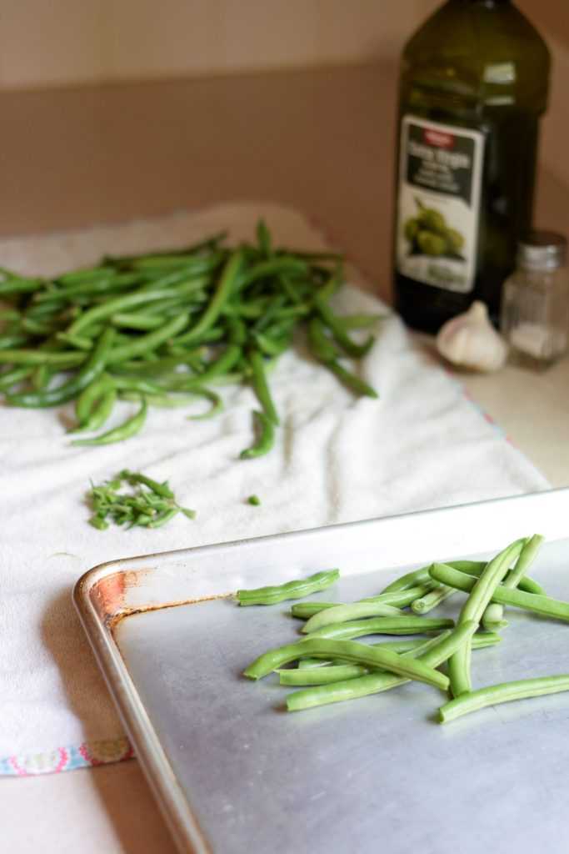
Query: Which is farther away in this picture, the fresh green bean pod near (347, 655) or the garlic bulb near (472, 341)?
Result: garlic bulb
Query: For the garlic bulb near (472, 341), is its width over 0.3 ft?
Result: no
